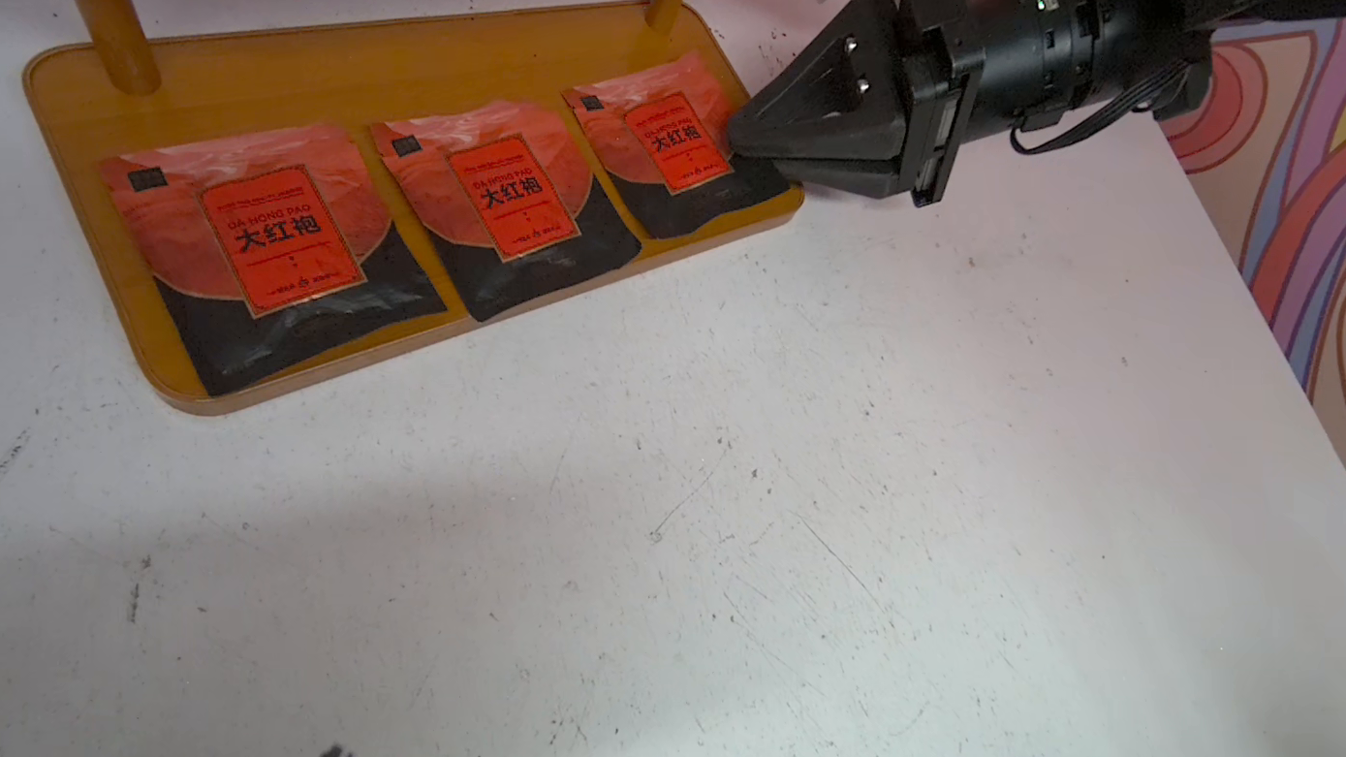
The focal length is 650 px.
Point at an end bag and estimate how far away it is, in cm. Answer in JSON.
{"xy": [675, 145], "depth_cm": 31.7}
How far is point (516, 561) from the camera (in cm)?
23.2
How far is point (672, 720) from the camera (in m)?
0.234
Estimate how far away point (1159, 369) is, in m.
0.436
